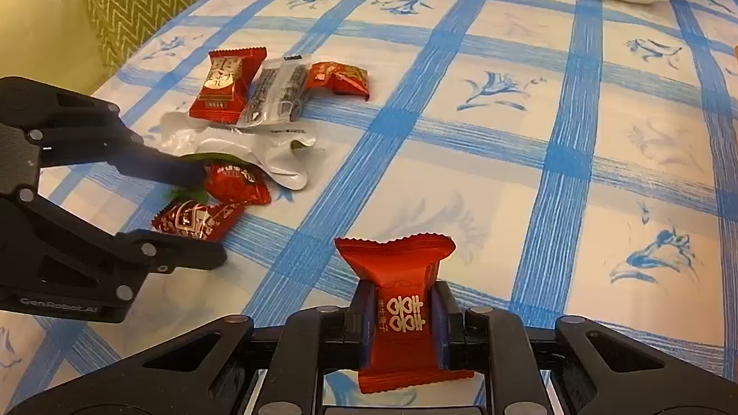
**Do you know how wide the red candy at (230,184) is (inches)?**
approximately 0.9 in

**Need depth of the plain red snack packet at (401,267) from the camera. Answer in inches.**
approximately 5.7 in

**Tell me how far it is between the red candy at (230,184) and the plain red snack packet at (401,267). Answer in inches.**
approximately 5.3 in

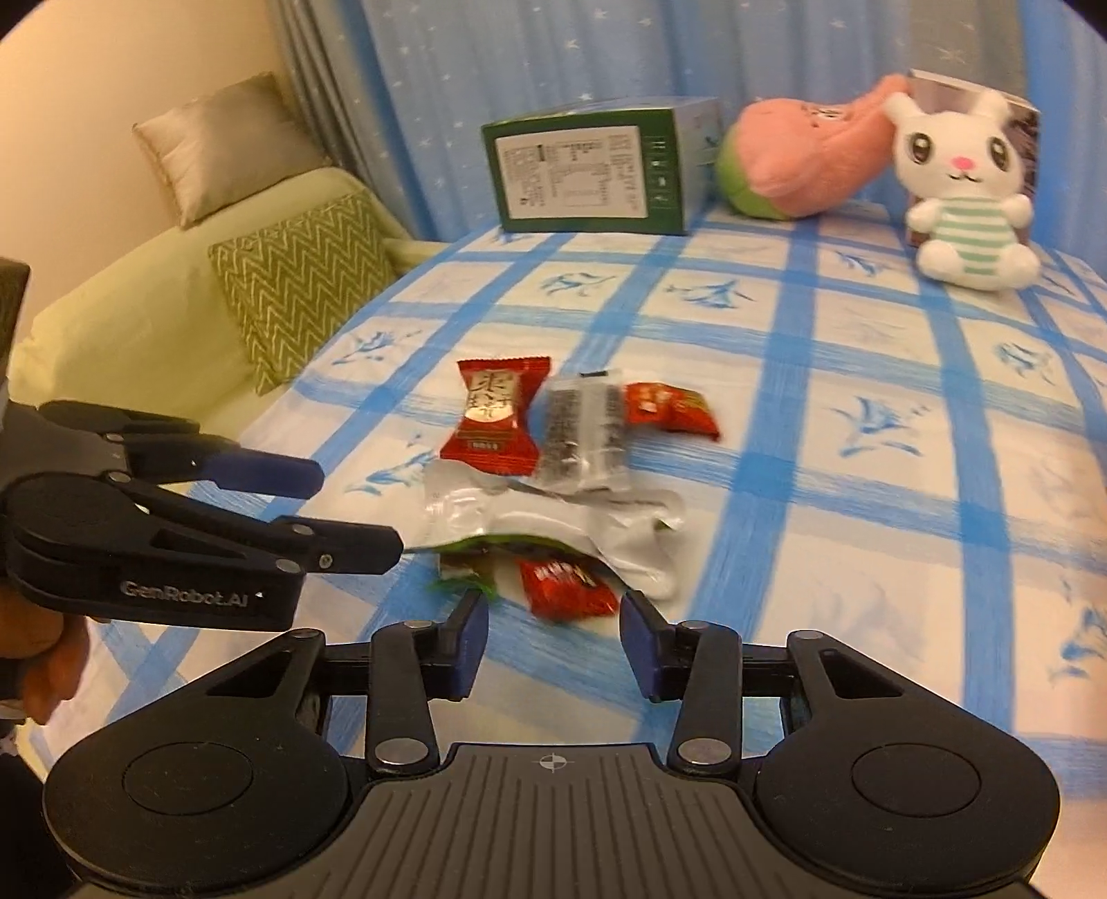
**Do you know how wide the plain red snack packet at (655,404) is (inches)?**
approximately 0.9 in

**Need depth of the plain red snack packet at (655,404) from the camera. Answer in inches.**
approximately 9.9 in

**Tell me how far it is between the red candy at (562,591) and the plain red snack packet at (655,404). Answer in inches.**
approximately 4.4 in

